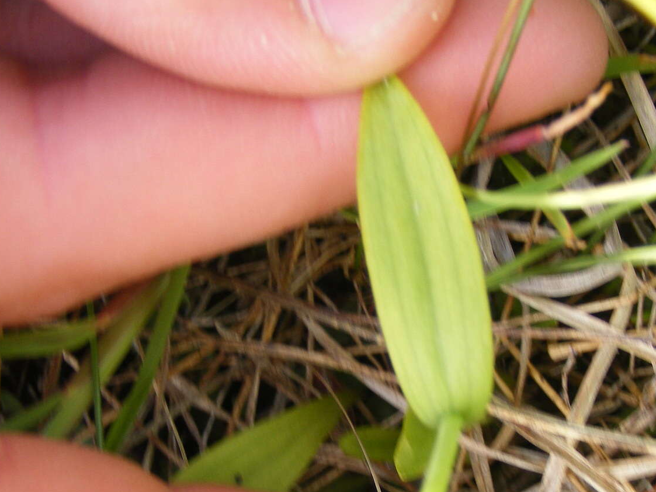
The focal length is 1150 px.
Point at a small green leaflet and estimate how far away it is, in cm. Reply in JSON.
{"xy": [423, 259], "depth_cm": 9.2}
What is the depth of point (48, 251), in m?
0.10
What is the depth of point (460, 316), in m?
0.09
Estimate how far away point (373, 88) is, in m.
0.10
